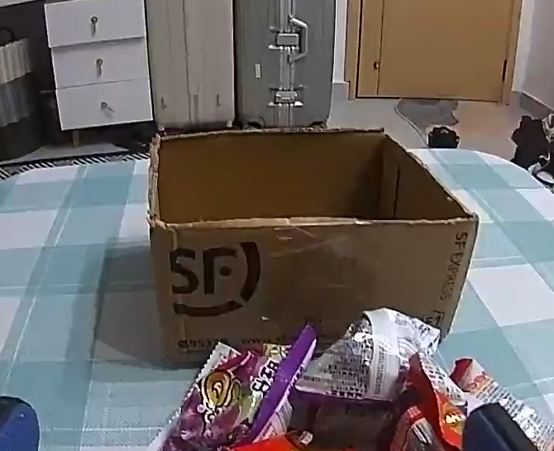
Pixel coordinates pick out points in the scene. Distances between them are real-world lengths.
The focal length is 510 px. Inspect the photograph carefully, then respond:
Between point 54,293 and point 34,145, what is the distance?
1669mm

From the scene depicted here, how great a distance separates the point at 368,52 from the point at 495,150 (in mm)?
791

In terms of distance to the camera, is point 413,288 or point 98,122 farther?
point 98,122

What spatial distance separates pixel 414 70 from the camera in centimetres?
239.2

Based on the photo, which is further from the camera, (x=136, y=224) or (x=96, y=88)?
(x=96, y=88)

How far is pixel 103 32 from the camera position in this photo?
5.360 ft

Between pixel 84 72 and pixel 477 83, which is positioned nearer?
pixel 84 72

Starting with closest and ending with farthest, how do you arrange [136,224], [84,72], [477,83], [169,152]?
[169,152], [136,224], [84,72], [477,83]

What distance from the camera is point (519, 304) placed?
1.340 ft

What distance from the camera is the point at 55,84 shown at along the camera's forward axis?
5.576 feet

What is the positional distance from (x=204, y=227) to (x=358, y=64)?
2233 millimetres

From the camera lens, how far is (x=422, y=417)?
8.40 inches

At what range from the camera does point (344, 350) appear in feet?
0.84

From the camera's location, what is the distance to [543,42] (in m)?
2.22

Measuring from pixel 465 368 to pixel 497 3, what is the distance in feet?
8.27

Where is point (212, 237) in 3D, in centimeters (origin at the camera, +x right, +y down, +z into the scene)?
(-3.7, 0.7, 29.0)

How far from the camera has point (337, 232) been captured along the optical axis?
0.30 m

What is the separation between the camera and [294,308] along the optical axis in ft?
1.06

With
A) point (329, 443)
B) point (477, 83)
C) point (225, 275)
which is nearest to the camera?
point (329, 443)

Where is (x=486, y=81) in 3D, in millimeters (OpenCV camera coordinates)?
(1109, -768, 2464)

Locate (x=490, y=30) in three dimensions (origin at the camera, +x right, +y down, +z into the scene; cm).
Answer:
(110.1, -101.0, 232.2)

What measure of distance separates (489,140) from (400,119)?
0.41 m

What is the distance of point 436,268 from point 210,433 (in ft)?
0.58
